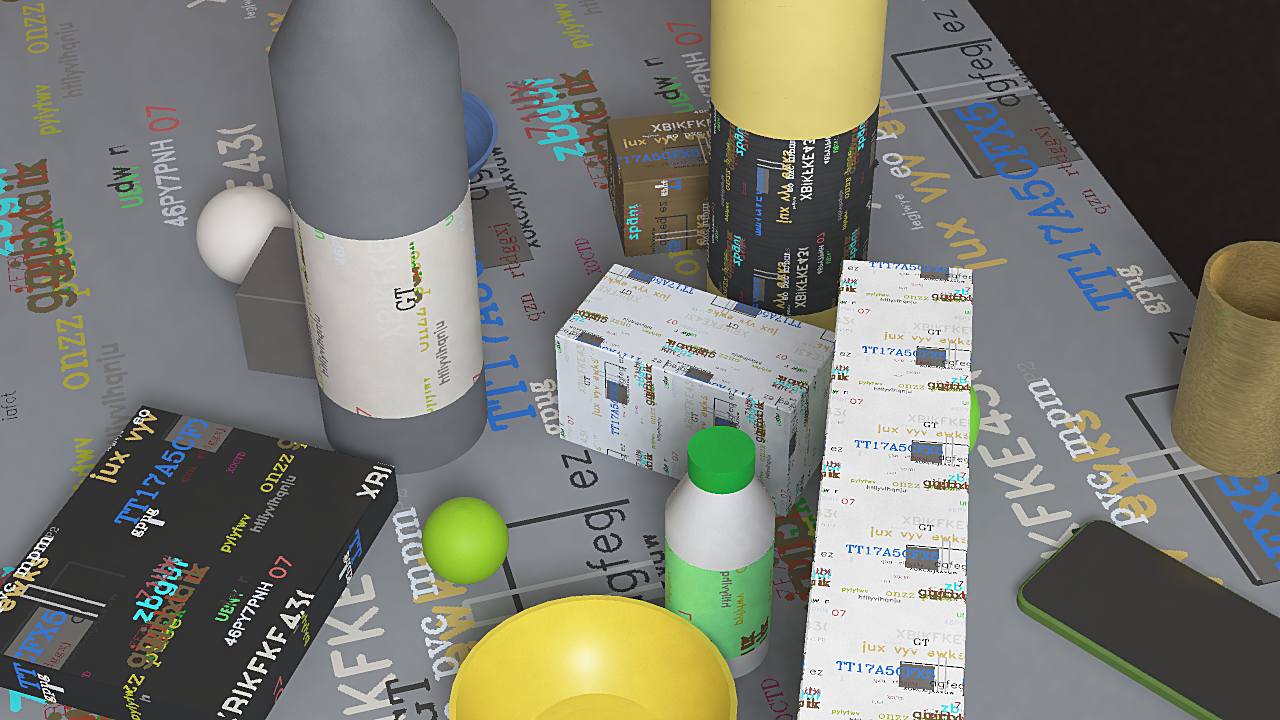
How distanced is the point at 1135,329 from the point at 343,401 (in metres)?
0.445

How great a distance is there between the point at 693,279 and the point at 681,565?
0.301m

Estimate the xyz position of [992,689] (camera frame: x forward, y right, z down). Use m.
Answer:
(0.961, 0.165, 0.154)

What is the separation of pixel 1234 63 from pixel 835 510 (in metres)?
0.884

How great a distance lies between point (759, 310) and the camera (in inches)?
41.58

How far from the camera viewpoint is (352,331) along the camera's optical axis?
101.2 cm

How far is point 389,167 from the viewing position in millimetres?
945

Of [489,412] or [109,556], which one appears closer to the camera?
[109,556]

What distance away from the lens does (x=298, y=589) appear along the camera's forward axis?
0.978 meters

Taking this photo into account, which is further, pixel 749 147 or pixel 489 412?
pixel 489 412

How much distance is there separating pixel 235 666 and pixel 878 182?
524 millimetres

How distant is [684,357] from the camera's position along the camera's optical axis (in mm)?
1029

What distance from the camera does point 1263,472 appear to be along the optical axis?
3.491ft

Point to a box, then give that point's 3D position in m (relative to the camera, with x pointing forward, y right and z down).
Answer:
(659, 181), at (1.175, 0.011, -0.102)

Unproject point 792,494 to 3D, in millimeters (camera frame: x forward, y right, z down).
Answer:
(1045, 78, 69)

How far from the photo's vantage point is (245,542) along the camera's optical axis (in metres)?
1.002

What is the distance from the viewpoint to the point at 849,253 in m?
1.092

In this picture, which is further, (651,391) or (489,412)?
(489,412)
